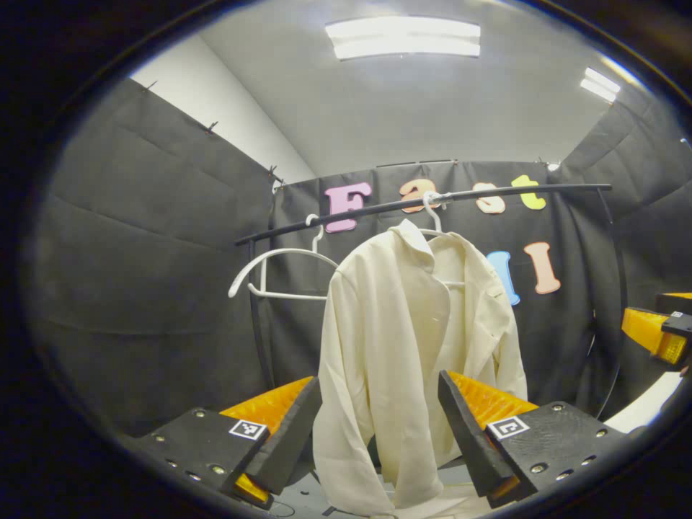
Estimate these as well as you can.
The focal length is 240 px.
Which is at a greater distance from the camera, the spot at pixel (x=249, y=373) or the spot at pixel (x=310, y=151)?
=> the spot at pixel (x=310, y=151)
What is the distance between the camera and the spot at pixel (x=512, y=218)?
=> ~36.6 inches
Give an estimate of the distance between the spot at pixel (x=544, y=342) and the spot at pixel (x=310, y=151).
=> ~111.4 inches
What's the z-distance of the spot at pixel (x=318, y=268) from the camera?
=> ~44.4 inches
Of the spot at pixel (x=403, y=272) and the spot at pixel (x=544, y=342), which sits deeper in the scene?
=> the spot at pixel (x=544, y=342)
What is the depth value of the spot at pixel (x=194, y=228)?
=> ~32.3 inches
